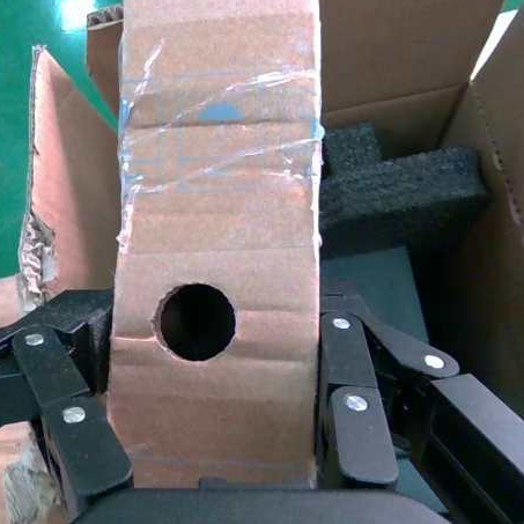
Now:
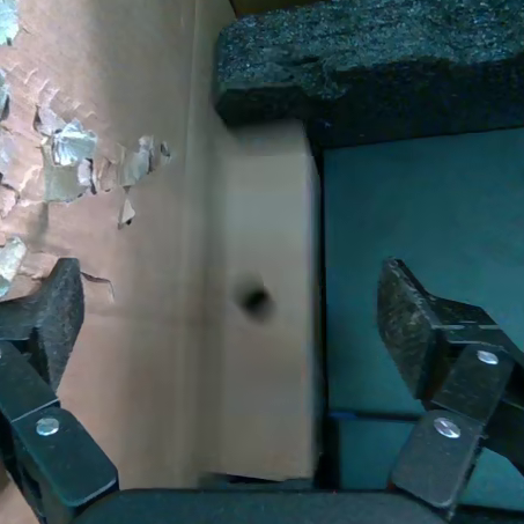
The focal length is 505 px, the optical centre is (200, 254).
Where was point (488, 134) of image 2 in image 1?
[334, 260]
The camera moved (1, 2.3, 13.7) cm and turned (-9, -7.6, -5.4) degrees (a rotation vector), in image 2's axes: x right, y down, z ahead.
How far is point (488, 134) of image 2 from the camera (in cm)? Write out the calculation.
Match in image 1: (334, 260)
Lens distortion: small
Corrected for the turn = (334, 260) rotated by (9, 7.6, 5.4) degrees = (413, 195)
Parallax in x = 413 - 488 = -75 px
Pixels from centre = 413 - 200 = 213 px
Depth = (focal length * move right - pixels from centre * move ahead) / parallax = (505 * 1 - 213 * 13.7) / (-75) = (505 - 2918.1) / (-75) = -2413.1 / (-75) = 32.2 cm
